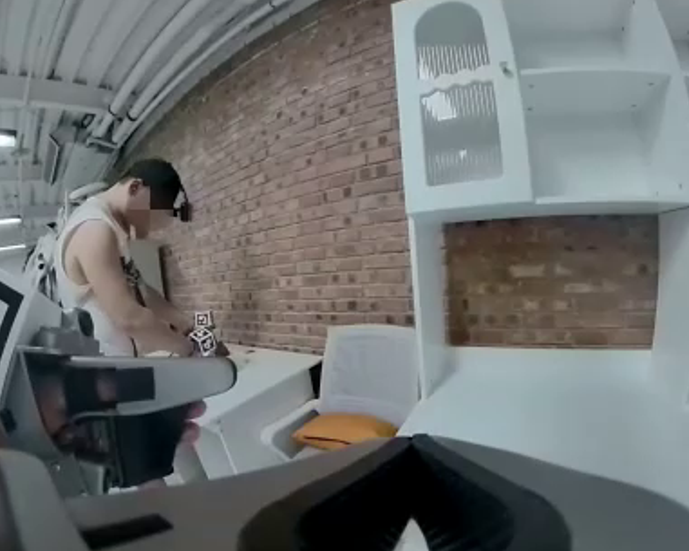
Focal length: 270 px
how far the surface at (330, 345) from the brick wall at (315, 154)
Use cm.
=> 82.8 cm.
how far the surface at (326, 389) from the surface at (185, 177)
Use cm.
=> 170.8 cm.
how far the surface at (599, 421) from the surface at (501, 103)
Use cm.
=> 76.0 cm.
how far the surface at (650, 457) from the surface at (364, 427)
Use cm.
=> 86.5 cm.
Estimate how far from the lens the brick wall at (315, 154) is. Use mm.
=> 1194 mm.
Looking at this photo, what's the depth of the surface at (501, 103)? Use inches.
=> 19.9 in.
